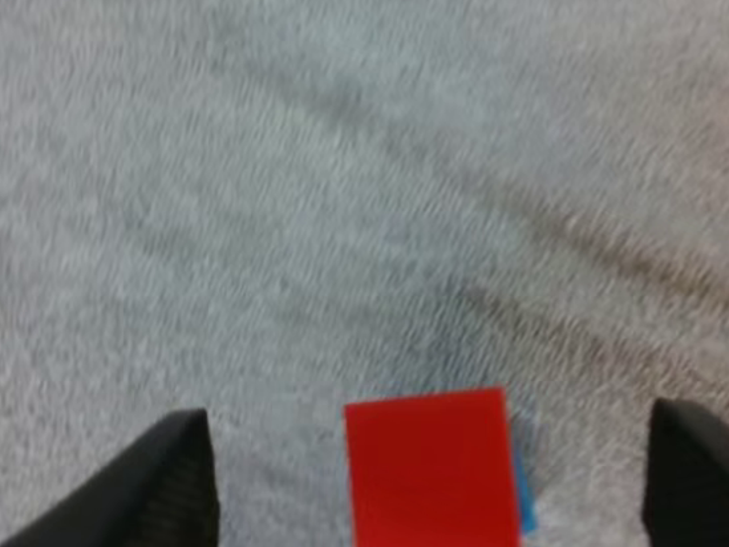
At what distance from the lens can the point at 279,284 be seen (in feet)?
0.882

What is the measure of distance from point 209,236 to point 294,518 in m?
0.097

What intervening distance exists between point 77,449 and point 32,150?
102 millimetres

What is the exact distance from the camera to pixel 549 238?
25.8 centimetres

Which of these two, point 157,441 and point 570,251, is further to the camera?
point 570,251

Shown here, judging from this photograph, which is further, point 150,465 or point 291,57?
point 291,57

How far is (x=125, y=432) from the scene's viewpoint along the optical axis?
0.888 ft

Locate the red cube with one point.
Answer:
(432, 475)

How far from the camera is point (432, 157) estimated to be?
0.266 m

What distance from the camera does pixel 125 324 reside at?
27.4 centimetres

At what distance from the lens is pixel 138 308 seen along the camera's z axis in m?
0.274

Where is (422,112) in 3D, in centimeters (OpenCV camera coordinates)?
(1.9, -5.3, 26.7)

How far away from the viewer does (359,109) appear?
0.270m

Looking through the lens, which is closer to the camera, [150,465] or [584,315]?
[150,465]

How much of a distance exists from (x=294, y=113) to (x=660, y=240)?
0.414 feet

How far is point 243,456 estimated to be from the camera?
0.869 feet

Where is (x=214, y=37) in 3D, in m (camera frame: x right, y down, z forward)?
(-0.051, -0.080, 0.278)

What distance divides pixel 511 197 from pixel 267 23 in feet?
0.331
